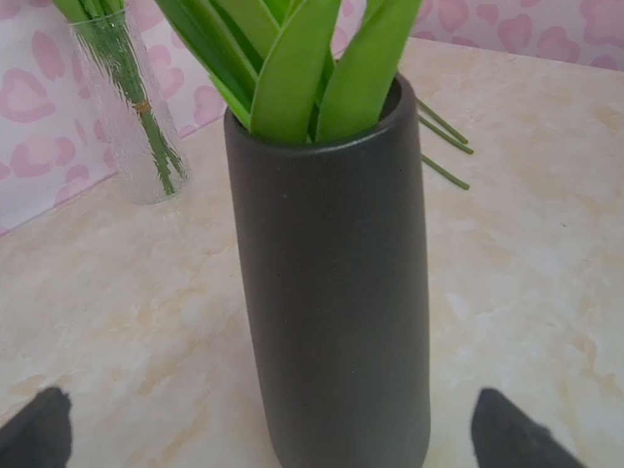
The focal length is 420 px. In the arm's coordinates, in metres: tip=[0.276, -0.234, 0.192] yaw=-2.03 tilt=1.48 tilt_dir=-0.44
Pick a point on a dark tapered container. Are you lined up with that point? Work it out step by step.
Dark tapered container: pixel (329, 202)
Where the gripper would land, going straight down: below the image
Gap right in the image ≈ 0.023 m
Gap up in the image ≈ 0.054 m
Image right, in the arm's axes = (cos(yaw), sin(yaw)) = (cos(-2.03), sin(-2.03)) = (-0.443, -0.896)
Image up, in the arm's axes = (-sin(yaw), cos(yaw)) = (0.896, -0.443)
Move = gap right × image right + gap up × image up = 0.023 × (-0.443, -0.896) + 0.054 × (0.896, -0.443) = (0.038, -0.045) m
Target = tip + move = (0.276, -0.234) + (0.038, -0.045) = (0.314, -0.279) m
Length of the move = √(0.038² + (-0.045)²) = 0.059 m
Lined up (within 0.02 m)? 0.059 ≥ 0.02, so no
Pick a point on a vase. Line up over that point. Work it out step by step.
Vase: pixel (133, 108)
Where the gripper would land, going straight down: below the image
Gap right in the image ≈ -0.152 m
Gap up in the image ≈ 0.367 m
Image right, in the arm's axes = (cos(yaw), sin(yaw)) = (cos(-2.03), sin(-2.03)) = (-0.443, -0.896)
Image up, in the arm's axes = (-sin(yaw), cos(yaw)) = (0.896, -0.443)
Move = gap right × image right + gap up × image up = -0.152 × (-0.443, -0.896) + 0.367 × (0.896, -0.443) = (0.396, -0.026) m
Target = tip + move = (0.276, -0.234) + (0.396, -0.026) = (0.672, -0.260) m
Length of the move = √(0.396² + (-0.026)²) = 0.397 m
Lined up before the move (within 0.02 m)? 0.397 ≥ 0.02, so no
